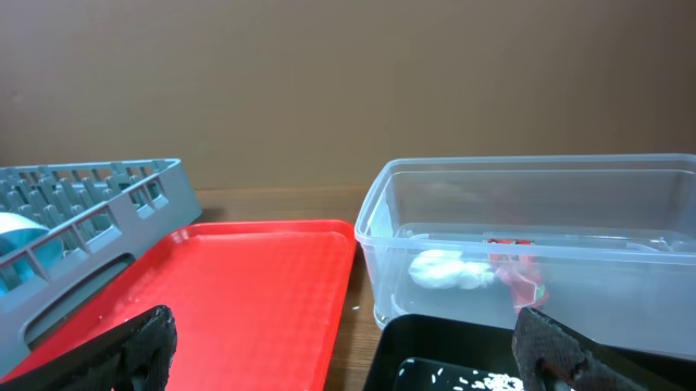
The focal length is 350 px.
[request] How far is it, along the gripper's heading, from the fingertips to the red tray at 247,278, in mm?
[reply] 269
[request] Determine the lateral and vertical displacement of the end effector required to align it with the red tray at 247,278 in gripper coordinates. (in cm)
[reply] left by 12, down by 20
